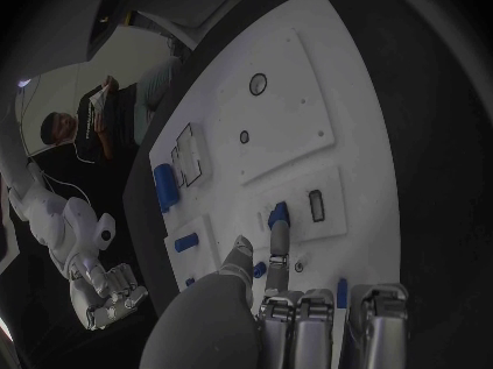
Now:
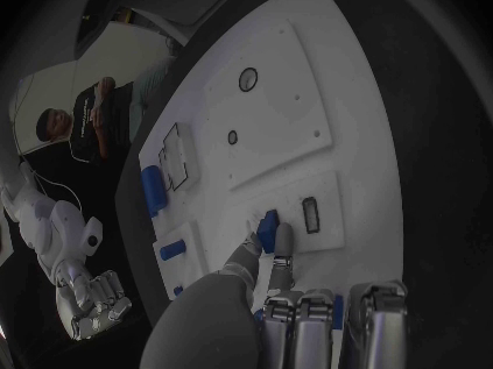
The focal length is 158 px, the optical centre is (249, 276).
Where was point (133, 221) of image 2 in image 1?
[143, 218]
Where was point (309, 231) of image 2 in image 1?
[315, 220]
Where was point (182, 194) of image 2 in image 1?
[194, 190]
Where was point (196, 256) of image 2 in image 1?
[209, 248]
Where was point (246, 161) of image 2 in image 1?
[257, 158]
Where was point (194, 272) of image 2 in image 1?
[206, 264]
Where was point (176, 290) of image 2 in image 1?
[188, 281]
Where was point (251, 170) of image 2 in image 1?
[261, 166]
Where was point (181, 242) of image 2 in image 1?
[194, 235]
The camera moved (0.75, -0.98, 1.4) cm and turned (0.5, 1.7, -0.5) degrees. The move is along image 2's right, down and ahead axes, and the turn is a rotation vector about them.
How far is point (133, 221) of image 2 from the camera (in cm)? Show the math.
In image 1: (143, 218)
Lens distortion: too large to triangulate
Estimated depth ≈ 36.1 cm
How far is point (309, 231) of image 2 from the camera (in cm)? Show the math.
In image 1: (315, 220)
Lens distortion: too large to triangulate
Estimated depth ≈ 12.4 cm
